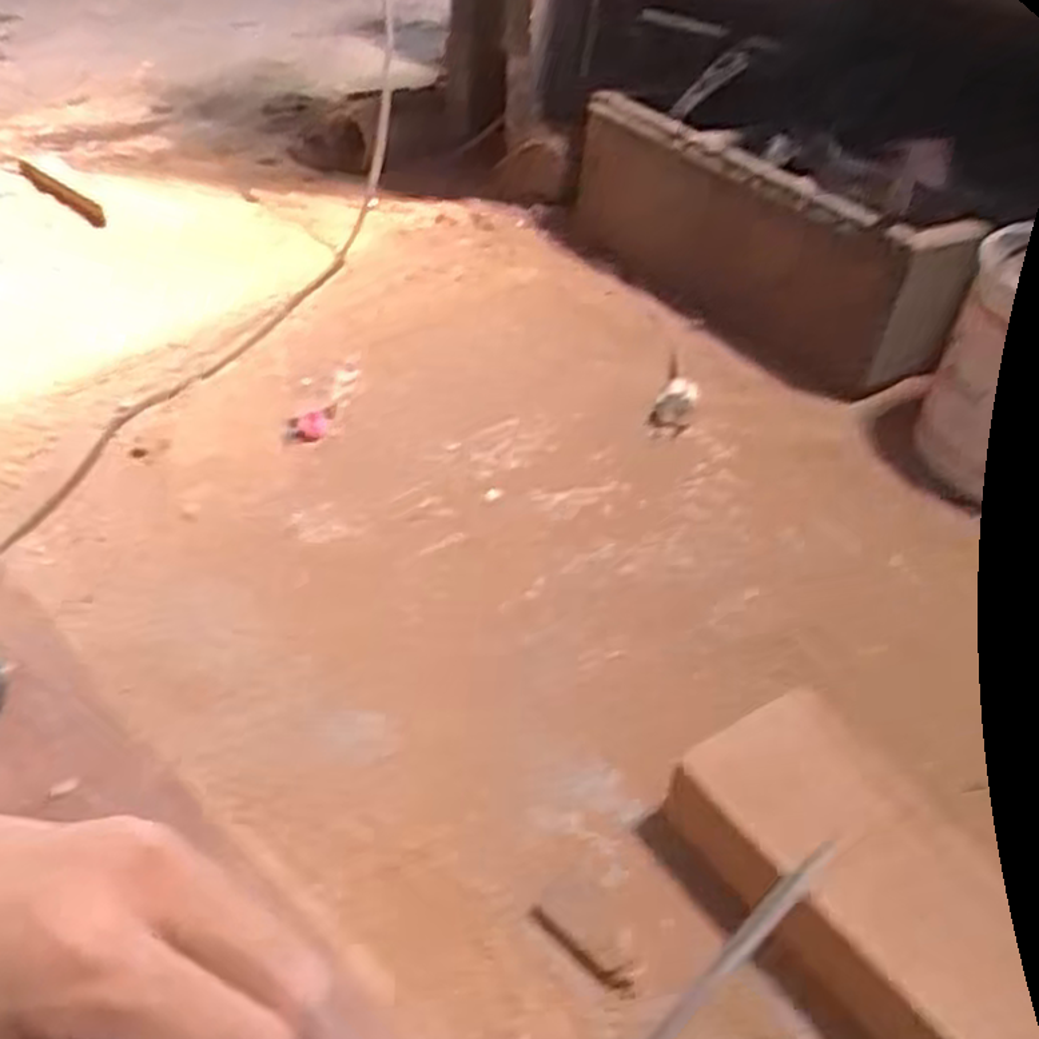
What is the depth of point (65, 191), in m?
1.426
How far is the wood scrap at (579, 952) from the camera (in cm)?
60.4
